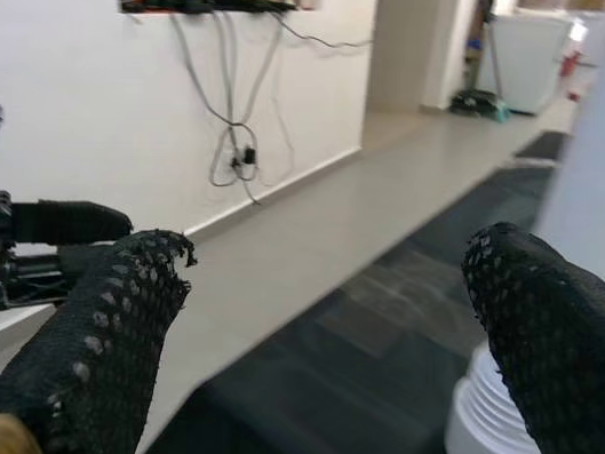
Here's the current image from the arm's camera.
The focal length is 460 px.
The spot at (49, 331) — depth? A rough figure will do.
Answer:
About 66 mm
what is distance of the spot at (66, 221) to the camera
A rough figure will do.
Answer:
About 259 mm
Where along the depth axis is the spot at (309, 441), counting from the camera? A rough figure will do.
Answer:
About 257 mm
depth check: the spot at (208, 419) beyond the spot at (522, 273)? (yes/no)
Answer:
Yes
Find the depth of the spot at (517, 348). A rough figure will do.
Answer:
About 81 mm
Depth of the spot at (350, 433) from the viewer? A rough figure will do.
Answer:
About 263 mm
